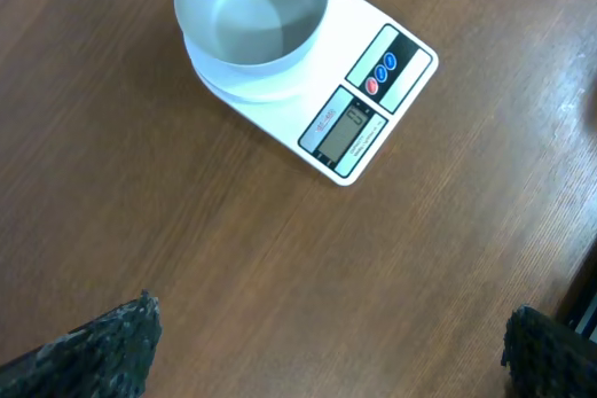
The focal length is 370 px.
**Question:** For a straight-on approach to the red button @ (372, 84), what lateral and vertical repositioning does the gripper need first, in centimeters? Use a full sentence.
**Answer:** Pointing the fingers straight at the red button @ (372, 84) calls for a shift of 3.1 cm to the right and 1.1 cm up.

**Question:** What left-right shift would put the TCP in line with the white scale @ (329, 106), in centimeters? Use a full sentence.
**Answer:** The sideways correction needed to align the end effector with the white scale @ (329, 106) is 0.9 cm to the left.

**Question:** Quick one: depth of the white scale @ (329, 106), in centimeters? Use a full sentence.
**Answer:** Along the camera's viewing axis, the white scale @ (329, 106) is 33.8 cm out.

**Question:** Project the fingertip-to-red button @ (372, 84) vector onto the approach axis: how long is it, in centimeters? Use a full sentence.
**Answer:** The fingertips would draw level with the red button @ (372, 84) after a forward move of 28.0 cm.

